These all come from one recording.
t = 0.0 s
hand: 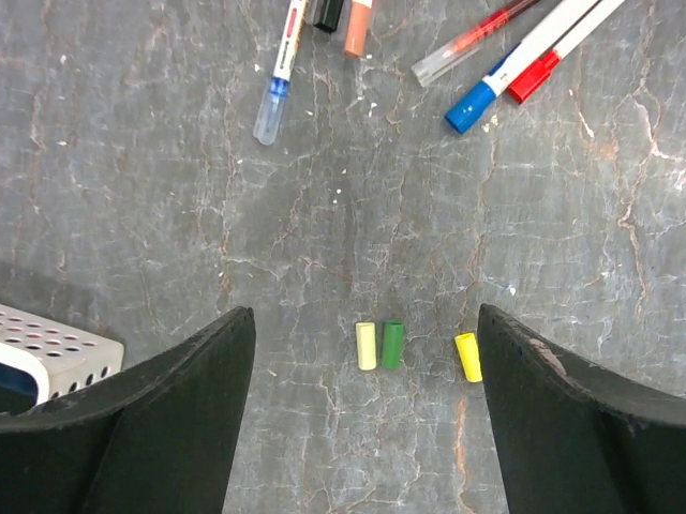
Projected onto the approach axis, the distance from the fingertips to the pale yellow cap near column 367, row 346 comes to 71 millimetres.
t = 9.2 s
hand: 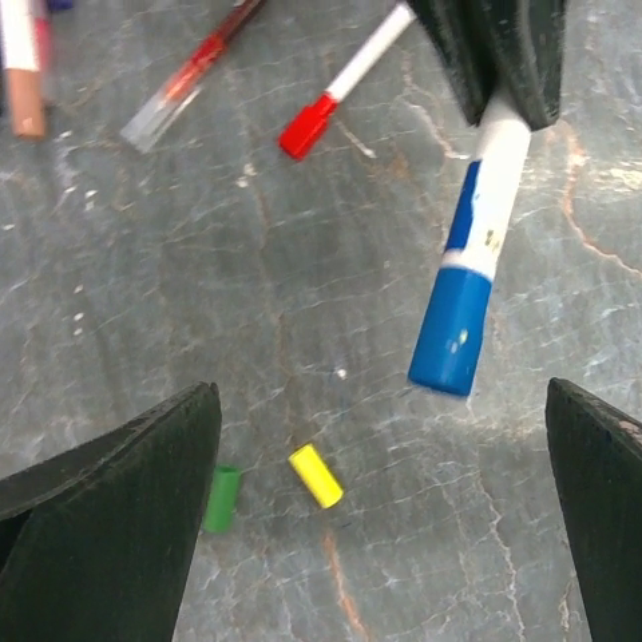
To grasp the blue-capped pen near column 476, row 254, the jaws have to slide right.
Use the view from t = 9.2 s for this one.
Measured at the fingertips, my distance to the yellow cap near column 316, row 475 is 146 millimetres.
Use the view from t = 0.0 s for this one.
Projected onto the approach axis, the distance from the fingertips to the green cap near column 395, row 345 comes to 69 millimetres.
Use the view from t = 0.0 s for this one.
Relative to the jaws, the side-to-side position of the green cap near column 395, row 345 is 18 millimetres to the right.
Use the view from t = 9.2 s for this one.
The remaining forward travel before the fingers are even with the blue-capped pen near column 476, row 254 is 26 millimetres.
